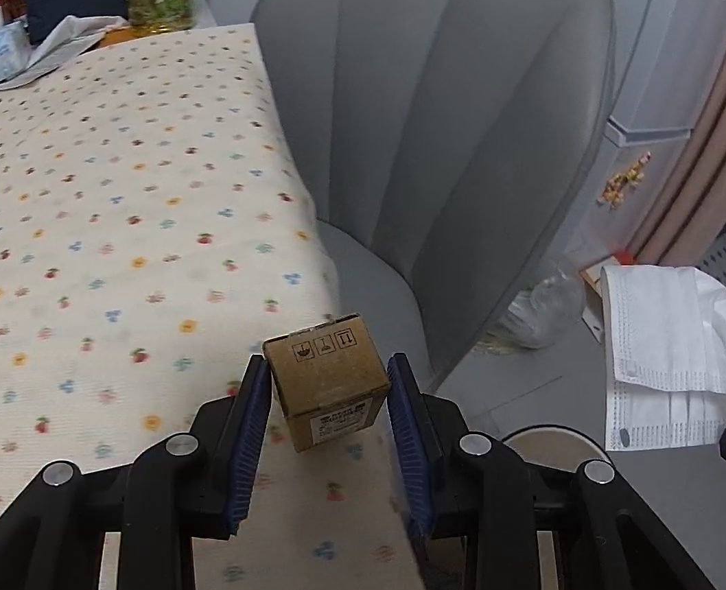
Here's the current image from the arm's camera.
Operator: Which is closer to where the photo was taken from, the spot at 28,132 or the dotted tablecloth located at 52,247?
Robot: dotted tablecloth located at 52,247
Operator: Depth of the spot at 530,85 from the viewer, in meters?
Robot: 0.352
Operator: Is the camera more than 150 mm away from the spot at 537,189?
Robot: Yes
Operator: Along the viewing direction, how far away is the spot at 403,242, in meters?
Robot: 0.573
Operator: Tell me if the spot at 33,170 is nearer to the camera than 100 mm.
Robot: No
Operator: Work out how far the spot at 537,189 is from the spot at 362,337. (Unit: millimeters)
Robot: 294
